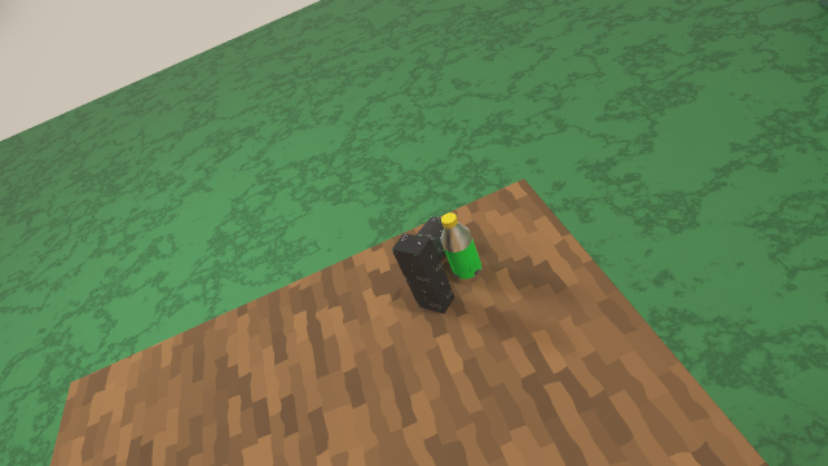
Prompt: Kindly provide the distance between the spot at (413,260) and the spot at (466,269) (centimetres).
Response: 14.4

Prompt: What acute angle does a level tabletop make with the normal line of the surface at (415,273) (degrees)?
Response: 0

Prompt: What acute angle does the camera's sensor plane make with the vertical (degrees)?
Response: 39

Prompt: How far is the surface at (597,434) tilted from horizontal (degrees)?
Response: 0

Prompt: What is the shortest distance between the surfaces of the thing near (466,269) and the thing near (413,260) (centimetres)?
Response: 3.8

